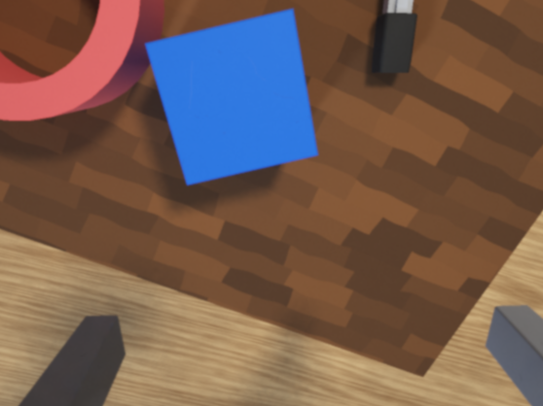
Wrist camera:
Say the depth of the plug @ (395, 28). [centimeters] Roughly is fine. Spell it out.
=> Eighteen centimetres.
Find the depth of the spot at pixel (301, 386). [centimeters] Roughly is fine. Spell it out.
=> Twenty-seven centimetres.
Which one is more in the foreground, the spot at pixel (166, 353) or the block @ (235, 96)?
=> The block @ (235, 96).
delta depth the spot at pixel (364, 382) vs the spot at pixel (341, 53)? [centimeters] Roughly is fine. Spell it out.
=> Seven centimetres.
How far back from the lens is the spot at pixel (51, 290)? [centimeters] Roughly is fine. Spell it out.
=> Twenty-two centimetres.
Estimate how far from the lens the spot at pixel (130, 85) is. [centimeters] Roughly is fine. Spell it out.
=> Nineteen centimetres.
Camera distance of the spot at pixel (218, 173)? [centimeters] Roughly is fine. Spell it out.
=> Fifteen centimetres.
